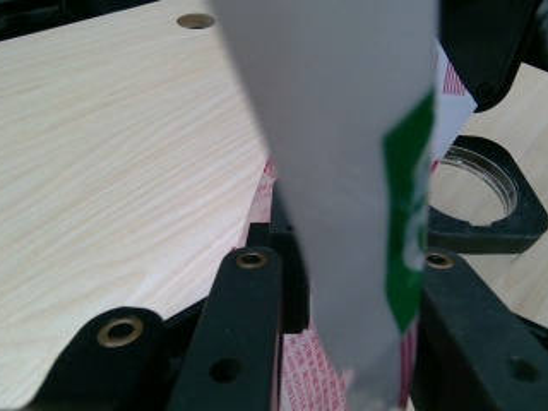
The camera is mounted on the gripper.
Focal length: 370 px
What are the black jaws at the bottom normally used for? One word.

Gripping

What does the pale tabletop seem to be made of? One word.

Wood

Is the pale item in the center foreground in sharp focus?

No, it looks blurry.

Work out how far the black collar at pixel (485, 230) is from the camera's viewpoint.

About 163 mm.

